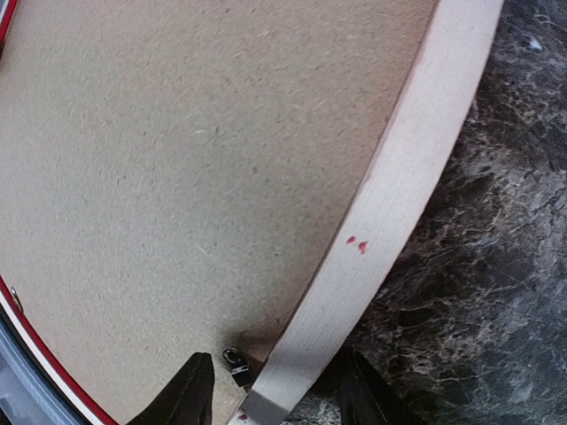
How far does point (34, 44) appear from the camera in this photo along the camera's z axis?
128 mm

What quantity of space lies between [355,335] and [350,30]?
0.310 ft

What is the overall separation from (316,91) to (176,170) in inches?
2.06

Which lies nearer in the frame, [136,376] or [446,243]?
[446,243]

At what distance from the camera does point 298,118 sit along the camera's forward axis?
0.273ft

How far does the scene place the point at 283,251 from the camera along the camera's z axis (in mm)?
90

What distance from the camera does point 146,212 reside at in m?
0.105

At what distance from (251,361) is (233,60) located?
0.101 meters

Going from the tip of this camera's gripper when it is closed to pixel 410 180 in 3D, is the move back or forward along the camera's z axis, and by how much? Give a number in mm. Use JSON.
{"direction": "back", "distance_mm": 28}

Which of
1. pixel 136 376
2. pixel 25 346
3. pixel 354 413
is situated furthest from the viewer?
pixel 25 346

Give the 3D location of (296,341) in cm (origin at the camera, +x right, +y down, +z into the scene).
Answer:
(0.6, 3.7, 8.2)

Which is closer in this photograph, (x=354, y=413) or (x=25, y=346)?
(x=354, y=413)

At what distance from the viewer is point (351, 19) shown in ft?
0.239

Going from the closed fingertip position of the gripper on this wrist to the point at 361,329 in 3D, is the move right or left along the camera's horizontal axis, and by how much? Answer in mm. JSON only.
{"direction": "right", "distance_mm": 28}

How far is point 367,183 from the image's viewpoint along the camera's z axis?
0.229ft

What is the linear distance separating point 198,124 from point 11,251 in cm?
18.7

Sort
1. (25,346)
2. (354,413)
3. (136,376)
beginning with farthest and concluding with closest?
(25,346)
(136,376)
(354,413)

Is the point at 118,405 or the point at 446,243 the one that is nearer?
the point at 446,243

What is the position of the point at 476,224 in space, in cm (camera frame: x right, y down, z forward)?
(5.9, 0.3, 7.6)

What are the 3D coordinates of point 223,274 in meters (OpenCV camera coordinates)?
(-0.017, 0.020, 0.097)

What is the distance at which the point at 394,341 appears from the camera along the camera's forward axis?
0.088 meters

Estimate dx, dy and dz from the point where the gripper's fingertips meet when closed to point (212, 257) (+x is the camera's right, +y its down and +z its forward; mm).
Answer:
(-21, -37, 4)

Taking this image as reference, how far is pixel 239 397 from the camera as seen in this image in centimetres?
10.4

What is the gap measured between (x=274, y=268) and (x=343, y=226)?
2.8 cm

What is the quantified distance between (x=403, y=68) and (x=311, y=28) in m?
0.029

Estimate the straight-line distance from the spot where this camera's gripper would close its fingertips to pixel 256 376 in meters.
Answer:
0.010

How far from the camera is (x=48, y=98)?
0.407ft
